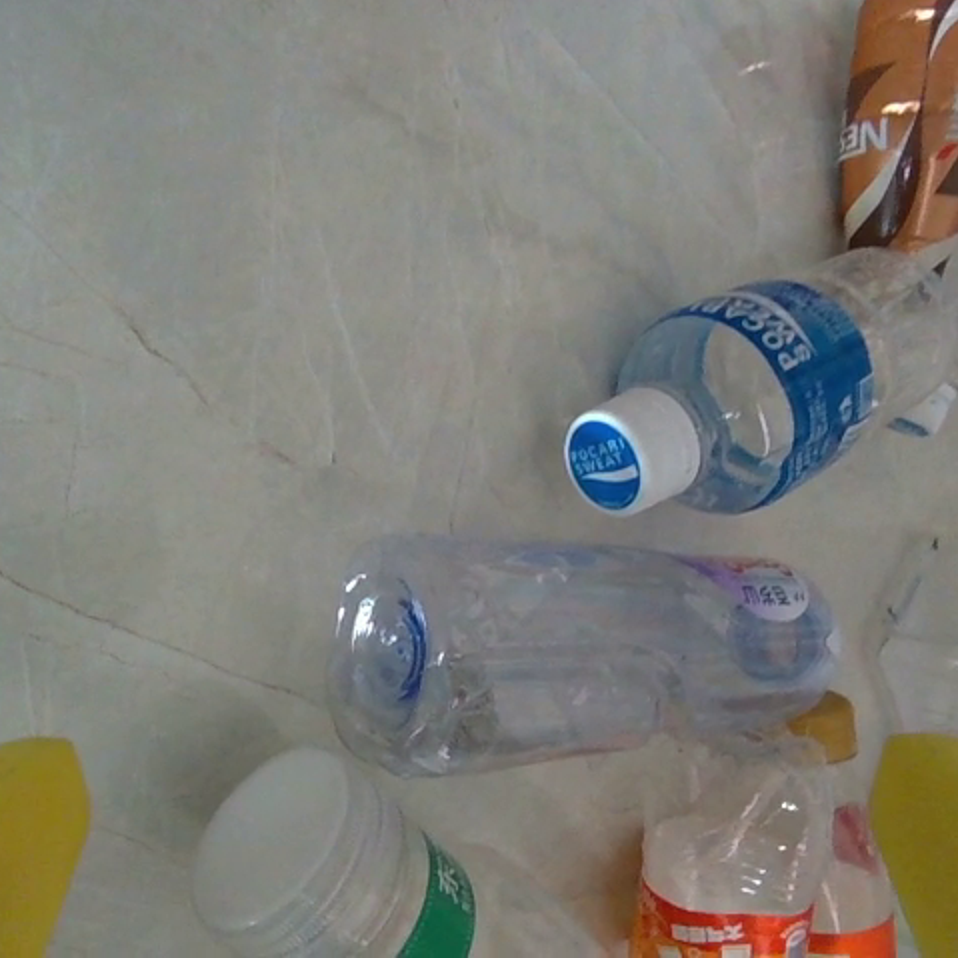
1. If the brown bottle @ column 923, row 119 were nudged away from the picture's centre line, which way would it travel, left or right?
Right
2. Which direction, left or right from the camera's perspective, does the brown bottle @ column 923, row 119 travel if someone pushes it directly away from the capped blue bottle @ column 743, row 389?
Right
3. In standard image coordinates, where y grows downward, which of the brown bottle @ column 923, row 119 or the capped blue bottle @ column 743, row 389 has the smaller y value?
The brown bottle
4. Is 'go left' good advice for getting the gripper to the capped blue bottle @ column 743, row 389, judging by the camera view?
No
